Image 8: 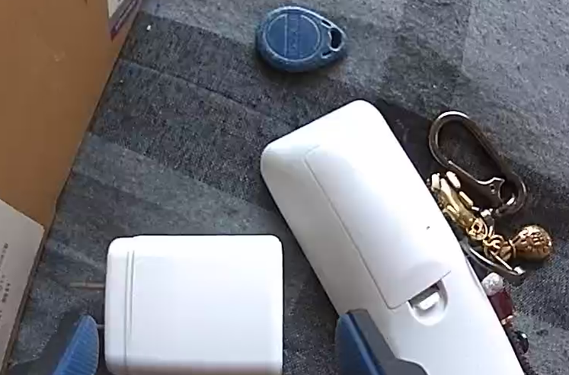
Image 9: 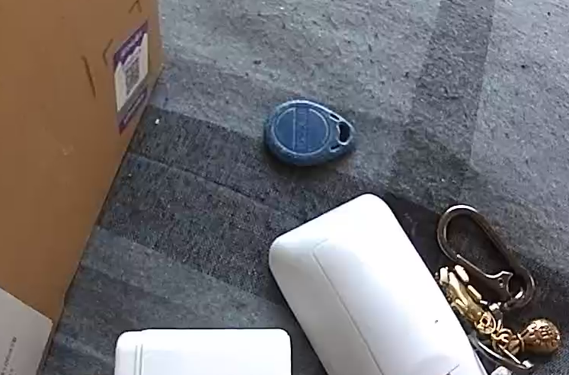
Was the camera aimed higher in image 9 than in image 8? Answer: yes
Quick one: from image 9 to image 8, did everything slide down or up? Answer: up
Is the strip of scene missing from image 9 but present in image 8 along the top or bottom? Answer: bottom
